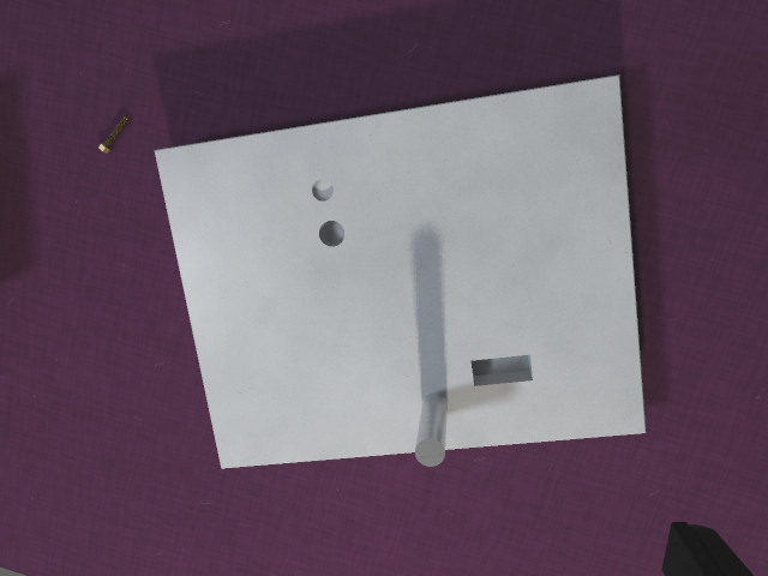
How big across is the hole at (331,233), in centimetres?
1.2 cm
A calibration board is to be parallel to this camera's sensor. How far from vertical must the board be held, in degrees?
76 deg
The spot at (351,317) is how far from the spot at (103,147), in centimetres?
14.9 cm
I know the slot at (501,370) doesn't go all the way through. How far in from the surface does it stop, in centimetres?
1.4 cm
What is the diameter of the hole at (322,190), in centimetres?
1.0 cm
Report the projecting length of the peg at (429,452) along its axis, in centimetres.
4.9 cm
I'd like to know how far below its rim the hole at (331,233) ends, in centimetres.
0.9 cm
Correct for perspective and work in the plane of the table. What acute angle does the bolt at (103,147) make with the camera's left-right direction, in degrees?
48 deg
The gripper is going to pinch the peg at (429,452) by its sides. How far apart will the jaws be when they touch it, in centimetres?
1.2 cm
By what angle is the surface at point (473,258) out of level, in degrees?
0 deg
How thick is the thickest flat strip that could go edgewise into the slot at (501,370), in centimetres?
1.2 cm
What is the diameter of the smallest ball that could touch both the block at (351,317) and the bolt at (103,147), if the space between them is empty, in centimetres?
2.8 cm
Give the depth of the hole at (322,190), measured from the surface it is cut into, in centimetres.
0.3 cm
